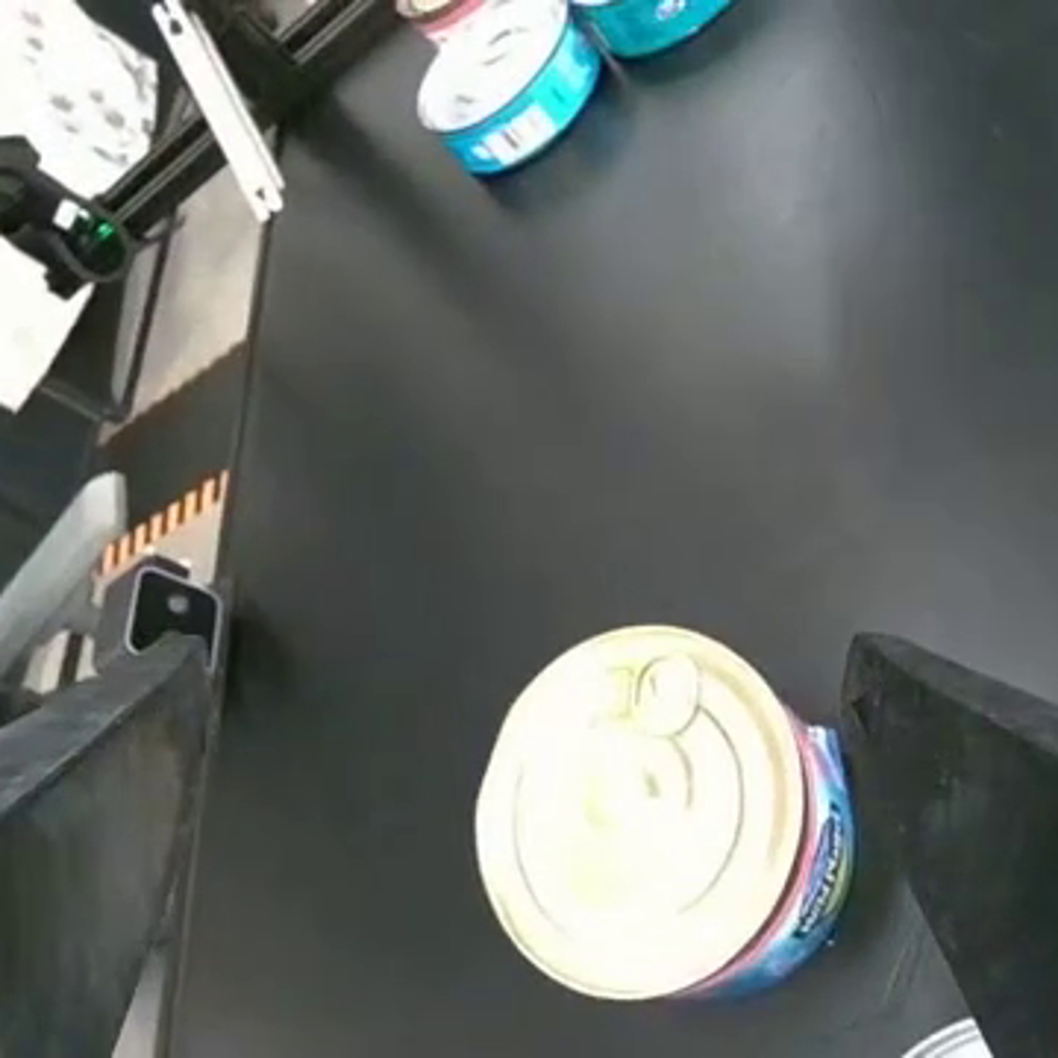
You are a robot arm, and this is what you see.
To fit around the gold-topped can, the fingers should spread 0.088 meters.
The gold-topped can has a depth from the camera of 0.217 meters.
